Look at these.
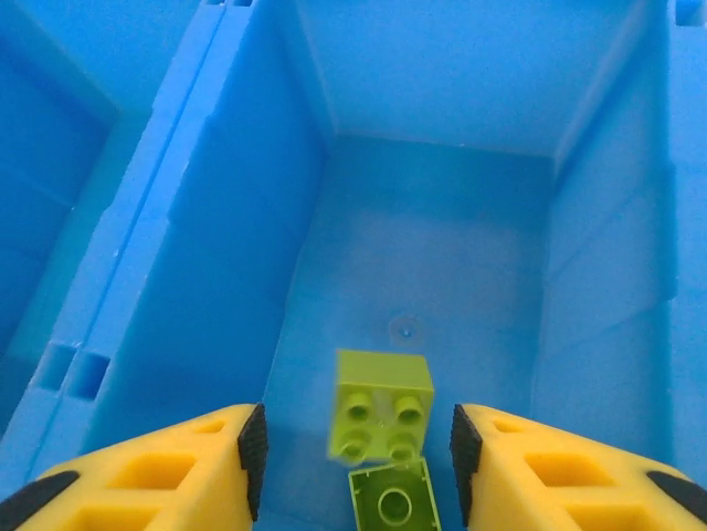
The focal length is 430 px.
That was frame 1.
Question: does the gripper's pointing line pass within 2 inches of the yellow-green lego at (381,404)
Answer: yes

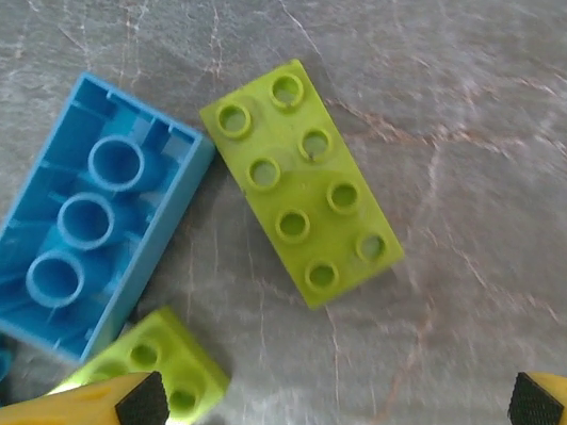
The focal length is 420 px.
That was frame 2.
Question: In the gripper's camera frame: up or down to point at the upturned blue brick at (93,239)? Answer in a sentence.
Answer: The gripper should go up.

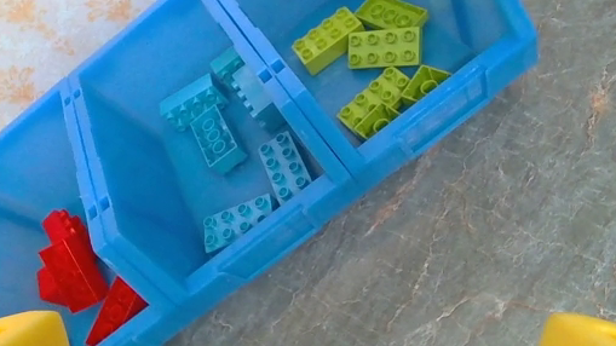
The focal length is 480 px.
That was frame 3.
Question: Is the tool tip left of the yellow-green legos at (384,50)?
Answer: yes

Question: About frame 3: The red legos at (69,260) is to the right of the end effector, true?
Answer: no

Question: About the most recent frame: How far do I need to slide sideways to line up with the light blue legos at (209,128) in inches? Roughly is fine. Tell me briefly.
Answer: 3 inches to the left.

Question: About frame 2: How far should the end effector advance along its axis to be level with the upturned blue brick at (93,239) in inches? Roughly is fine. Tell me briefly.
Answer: 1 inch forward.

